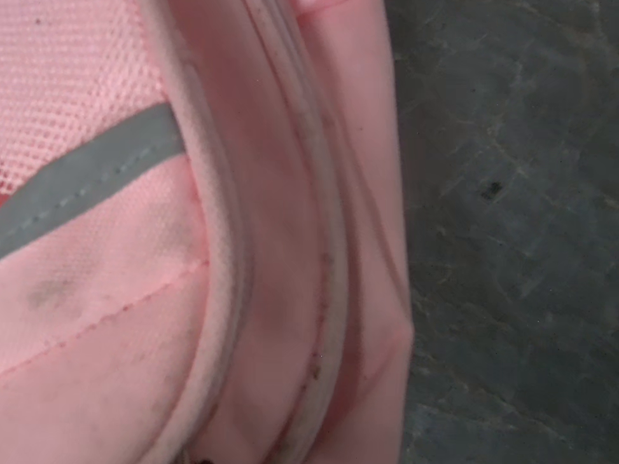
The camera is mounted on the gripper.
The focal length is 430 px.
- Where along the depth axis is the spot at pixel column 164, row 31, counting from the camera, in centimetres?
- 7.1 cm.
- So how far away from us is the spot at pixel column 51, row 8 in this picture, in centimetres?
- 7.4 cm.
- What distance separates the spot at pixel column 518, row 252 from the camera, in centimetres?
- 20.6 cm.
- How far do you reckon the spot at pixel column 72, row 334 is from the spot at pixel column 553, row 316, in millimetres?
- 189 mm.
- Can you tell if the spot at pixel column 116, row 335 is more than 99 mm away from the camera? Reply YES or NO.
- NO.
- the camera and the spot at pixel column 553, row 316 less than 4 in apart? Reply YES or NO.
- NO.
